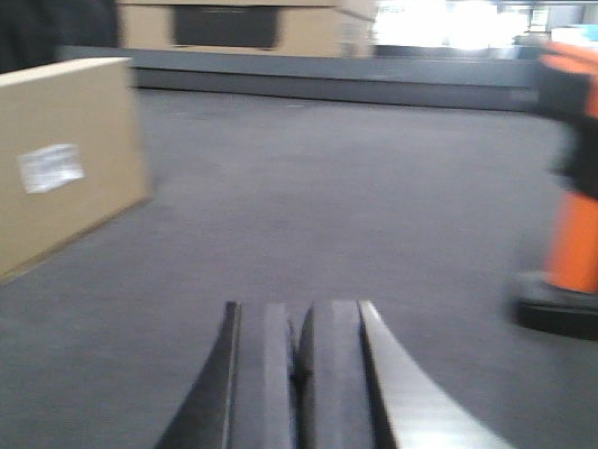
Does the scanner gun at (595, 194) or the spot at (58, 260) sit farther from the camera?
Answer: The farther one is the spot at (58, 260).
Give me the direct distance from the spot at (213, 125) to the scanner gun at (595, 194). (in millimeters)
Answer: My estimate is 678 millimeters.
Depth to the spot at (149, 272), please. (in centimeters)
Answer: Looks like 47.3 centimeters.
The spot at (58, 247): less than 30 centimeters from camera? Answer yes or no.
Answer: No.
